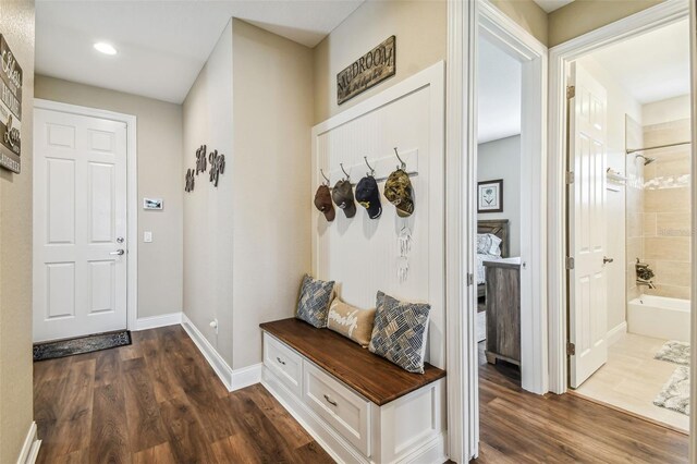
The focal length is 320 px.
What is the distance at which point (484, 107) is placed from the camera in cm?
406

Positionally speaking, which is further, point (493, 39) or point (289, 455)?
point (493, 39)

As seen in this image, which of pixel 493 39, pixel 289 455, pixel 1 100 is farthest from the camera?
pixel 493 39

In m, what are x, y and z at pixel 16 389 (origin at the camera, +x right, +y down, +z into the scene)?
(-1.51, 0.71, 1.44)

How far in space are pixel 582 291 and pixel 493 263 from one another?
2.04 ft

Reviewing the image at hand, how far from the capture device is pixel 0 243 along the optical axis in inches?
48.1

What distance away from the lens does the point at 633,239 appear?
145 inches

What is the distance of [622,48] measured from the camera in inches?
104

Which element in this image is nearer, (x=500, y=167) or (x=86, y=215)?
(x=86, y=215)

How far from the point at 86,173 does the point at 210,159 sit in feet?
5.49

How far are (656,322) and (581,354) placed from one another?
1853mm

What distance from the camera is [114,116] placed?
11.4 ft

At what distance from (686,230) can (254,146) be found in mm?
4754

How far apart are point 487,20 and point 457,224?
125cm

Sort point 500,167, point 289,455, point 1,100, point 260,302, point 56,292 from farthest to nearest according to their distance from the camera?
1. point 500,167
2. point 56,292
3. point 260,302
4. point 289,455
5. point 1,100

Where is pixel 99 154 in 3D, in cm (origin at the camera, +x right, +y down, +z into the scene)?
(-267, -83, 340)

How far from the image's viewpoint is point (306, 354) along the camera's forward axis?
1844 mm

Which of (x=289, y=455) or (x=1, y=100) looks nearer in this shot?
(x=1, y=100)

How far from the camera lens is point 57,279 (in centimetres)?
319

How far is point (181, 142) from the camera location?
3.84 m

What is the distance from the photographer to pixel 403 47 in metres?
1.85

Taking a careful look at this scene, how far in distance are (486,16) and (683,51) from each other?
2.28 m

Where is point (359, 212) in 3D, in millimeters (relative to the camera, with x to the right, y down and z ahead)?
(78, -131, 2176)
